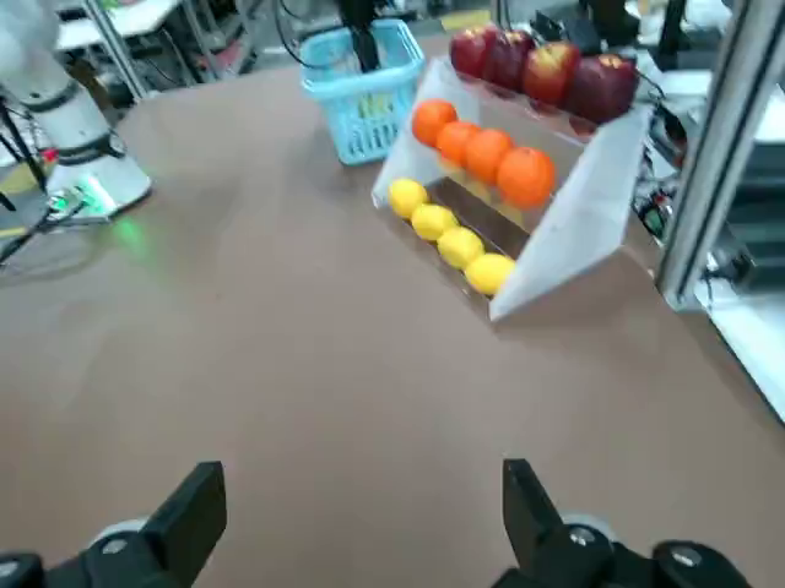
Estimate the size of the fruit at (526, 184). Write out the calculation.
Real span: about 7.7 cm
Edges: (526, 147), (526, 207)
Span in the image = 207 - 147 = 60 px
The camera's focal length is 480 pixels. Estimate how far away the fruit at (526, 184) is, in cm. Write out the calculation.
Depth = focal length * real span / span in the image = 480 * 7.7 / 60 = 61.6 cm
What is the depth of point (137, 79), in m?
1.486
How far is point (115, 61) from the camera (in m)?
1.444
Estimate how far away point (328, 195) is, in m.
0.917
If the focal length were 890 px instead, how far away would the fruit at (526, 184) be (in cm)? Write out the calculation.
Depth = focal length * real span / span in the image = 890 * 7.7 / 60 = 114.2 cm
